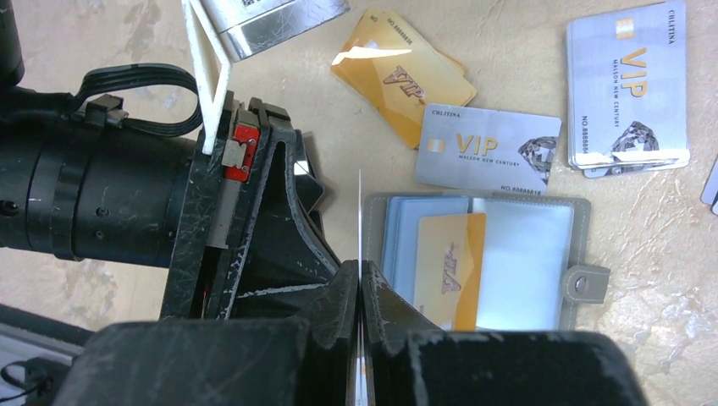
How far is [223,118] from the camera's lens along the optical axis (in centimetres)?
12.7

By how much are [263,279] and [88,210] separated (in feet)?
0.24

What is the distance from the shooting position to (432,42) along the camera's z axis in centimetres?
25.7

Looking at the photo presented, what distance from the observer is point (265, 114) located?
0.15 m

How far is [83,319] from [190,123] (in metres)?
0.40

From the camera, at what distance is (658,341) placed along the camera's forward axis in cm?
22.2

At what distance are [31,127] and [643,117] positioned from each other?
11.12 inches

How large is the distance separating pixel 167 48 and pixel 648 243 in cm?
41.3

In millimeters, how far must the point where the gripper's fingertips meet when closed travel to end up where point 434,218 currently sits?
85

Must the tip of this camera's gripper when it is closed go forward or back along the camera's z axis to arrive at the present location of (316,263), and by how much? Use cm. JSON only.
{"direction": "forward", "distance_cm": 3.0}

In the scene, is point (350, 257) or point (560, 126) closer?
point (560, 126)

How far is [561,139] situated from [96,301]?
473mm

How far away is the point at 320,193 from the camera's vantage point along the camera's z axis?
28.0 cm

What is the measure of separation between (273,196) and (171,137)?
1.81 inches

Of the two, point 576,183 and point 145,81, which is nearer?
point 145,81

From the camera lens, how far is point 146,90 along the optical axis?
352 millimetres

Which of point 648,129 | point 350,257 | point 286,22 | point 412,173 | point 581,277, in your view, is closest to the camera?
point 286,22

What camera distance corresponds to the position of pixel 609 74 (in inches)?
8.27

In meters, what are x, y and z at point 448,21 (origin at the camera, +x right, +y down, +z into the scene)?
(0.057, -0.129, 0.253)

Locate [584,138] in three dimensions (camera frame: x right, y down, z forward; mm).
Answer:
(130, -42, 216)

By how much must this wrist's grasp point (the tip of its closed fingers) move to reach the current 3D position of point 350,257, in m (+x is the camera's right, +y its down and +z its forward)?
(-0.010, 0.012, 0.140)

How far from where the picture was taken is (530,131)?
0.23m

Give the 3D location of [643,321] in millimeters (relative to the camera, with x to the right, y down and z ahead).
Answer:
(171, 70, 224)

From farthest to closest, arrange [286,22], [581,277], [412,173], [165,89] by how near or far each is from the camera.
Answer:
[165,89], [412,173], [581,277], [286,22]

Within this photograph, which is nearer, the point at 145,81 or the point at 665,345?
the point at 145,81

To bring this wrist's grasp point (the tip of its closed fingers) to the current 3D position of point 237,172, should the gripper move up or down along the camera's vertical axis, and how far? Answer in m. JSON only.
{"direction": "up", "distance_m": 0.039}

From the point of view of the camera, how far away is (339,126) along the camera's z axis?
0.936 feet
